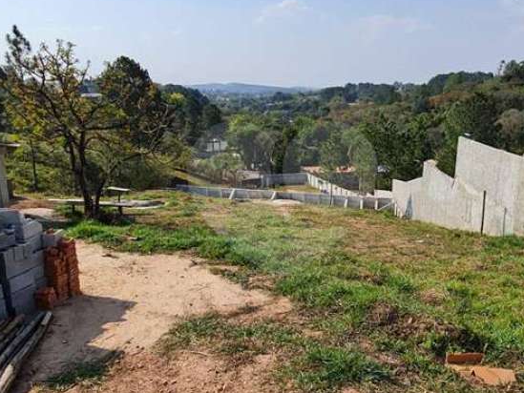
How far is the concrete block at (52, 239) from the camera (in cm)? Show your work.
Edges: (42, 237), (63, 237)
Actual size ~ 19.5 cm
Apparent size = 63 - 42 = 21 px
Focal length ~ 460 px
Depth = focal length * actual size / apparent size = 460 * 19.5 / 21 = 427.1 cm
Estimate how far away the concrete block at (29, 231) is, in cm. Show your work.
Edges: (15, 230), (43, 230)
Actual size ~ 24.1 cm
Apparent size = 43 - 15 = 28 px
Depth = focal length * actual size / apparent size = 460 * 24.1 / 28 = 395.9 cm
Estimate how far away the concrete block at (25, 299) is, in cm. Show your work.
Edges: (27, 287), (27, 313)
Actual size ~ 22.8 cm
Apparent size = 313 - 287 = 26 px
Depth = focal length * actual size / apparent size = 460 * 22.8 / 26 = 403.4 cm
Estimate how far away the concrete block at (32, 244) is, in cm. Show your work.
Edges: (42, 233), (28, 255)
Actual size ~ 23.1 cm
Apparent size = sqrt((42 - 28)**2 + (255 - 233)**2) = 26 px
Depth = focal length * actual size / apparent size = 460 * 23.1 / 26 = 408.7 cm
